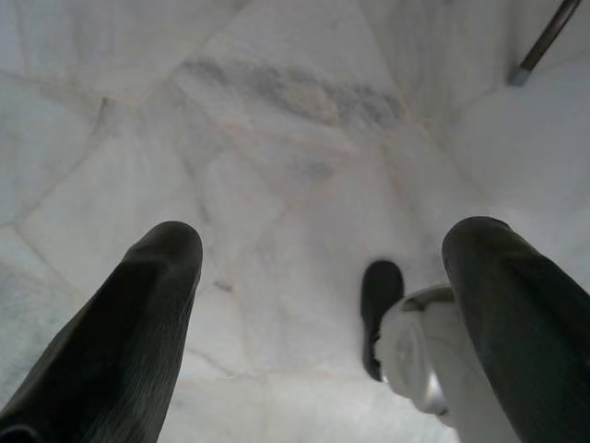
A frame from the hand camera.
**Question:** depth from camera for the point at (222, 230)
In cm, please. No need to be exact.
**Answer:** It's about 62 centimeters away.

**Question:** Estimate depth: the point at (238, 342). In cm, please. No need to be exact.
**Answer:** 61 centimeters, roughly.

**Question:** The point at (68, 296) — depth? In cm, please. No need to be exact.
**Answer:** It's roughly 63 centimeters from the lens.

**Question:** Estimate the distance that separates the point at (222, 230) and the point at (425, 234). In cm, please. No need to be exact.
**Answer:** Close to 33 centimeters.

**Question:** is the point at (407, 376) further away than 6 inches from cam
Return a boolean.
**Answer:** True

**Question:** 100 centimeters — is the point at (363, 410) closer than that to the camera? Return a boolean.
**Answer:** True

